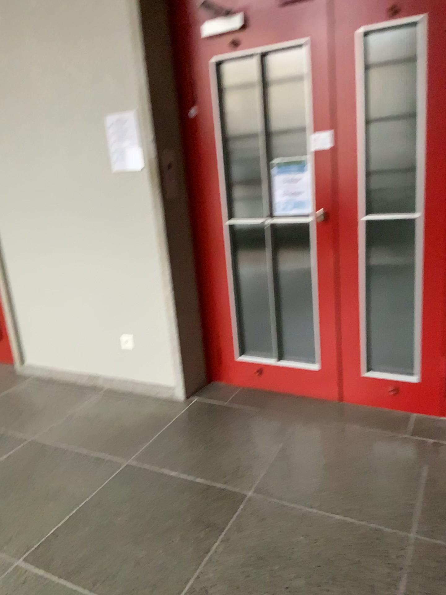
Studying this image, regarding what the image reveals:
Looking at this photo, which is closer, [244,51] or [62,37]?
[244,51]

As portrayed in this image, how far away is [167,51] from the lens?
2734 millimetres

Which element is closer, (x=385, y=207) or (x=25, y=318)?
(x=25, y=318)

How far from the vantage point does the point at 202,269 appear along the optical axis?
122 inches

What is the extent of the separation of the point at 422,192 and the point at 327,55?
0.81m

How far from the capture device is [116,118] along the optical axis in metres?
2.76

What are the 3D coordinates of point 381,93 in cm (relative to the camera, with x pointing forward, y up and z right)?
(460, 185, 148)

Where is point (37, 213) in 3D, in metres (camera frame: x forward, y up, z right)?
(3.25, 0.51, -1.22)

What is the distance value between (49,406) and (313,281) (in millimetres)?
1849

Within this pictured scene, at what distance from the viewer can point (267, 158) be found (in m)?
2.72

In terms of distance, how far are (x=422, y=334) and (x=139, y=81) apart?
2.00 meters

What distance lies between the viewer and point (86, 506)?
2170mm

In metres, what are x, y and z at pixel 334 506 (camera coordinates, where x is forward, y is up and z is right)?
(2.04, -0.89, 0.46)

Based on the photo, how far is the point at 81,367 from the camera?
344 centimetres

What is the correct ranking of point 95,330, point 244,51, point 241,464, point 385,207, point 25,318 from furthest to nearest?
point 385,207 > point 25,318 > point 95,330 > point 244,51 > point 241,464

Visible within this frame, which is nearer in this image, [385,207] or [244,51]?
[244,51]

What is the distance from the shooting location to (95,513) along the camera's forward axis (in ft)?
6.96

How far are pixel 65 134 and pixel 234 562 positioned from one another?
2465 mm

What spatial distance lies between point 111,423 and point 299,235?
5.03 ft

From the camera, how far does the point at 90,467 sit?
246 cm

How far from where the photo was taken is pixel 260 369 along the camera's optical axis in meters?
3.07

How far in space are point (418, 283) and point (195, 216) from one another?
52.1 inches

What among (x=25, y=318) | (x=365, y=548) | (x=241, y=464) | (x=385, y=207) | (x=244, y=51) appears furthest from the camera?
(x=385, y=207)
